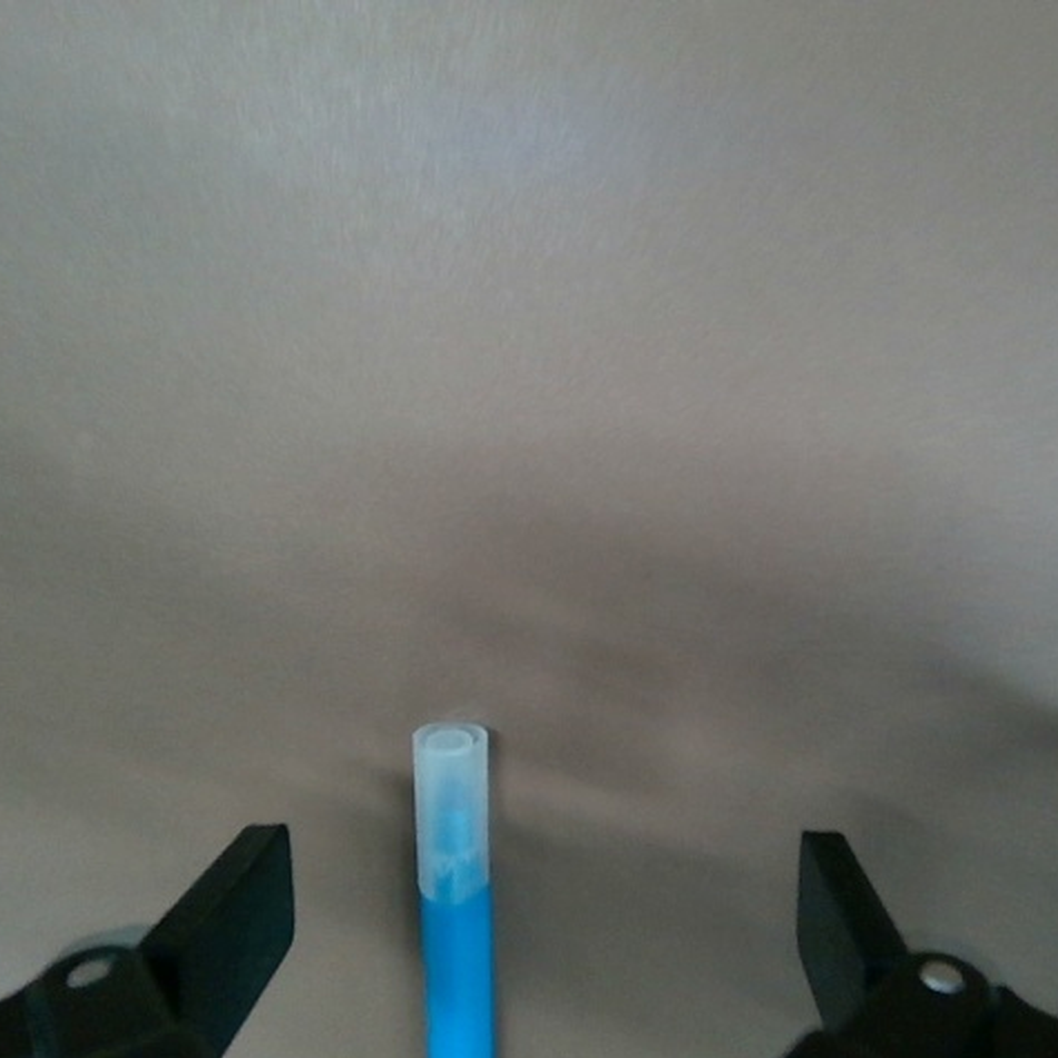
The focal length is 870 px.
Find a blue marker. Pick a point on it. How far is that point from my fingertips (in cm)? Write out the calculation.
Where the fingertips would meet: at (554, 851), depth: about 16.4 cm
Blue marker: at (451, 751), depth: about 18.0 cm
Ahead = object depth - fingertip depth = 18.0 - 16.4 = 1.6 cm
Right of the fingertips: about -2.3 cm
Down from the fingertips: about -1.5 cm
Total distance = sqrt(ahead^2 + right^2 + down^2) = sqrt(1.6^2 + (-2.3)^2 + (-1.5)^2) = 3.2 cm
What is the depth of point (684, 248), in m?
0.164
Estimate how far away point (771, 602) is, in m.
0.178
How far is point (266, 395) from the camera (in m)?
0.171
